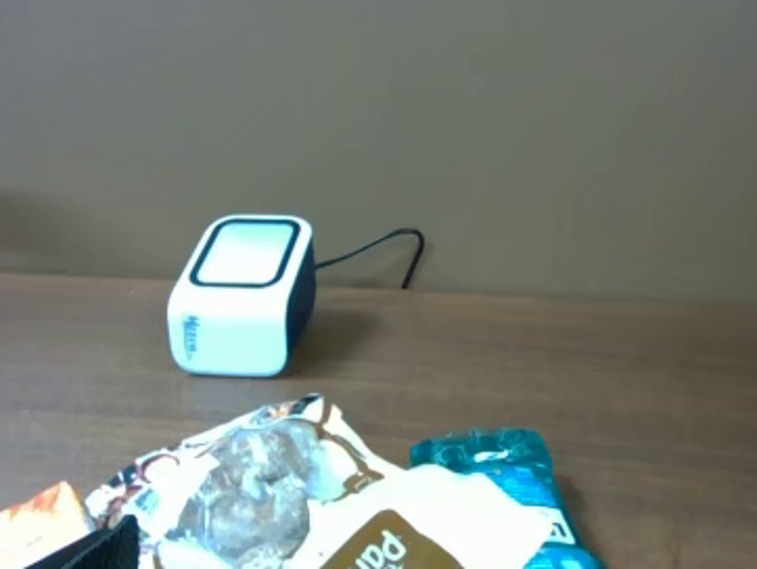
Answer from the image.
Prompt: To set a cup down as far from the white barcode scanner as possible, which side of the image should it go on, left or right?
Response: Right.

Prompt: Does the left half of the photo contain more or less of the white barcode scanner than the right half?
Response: More.

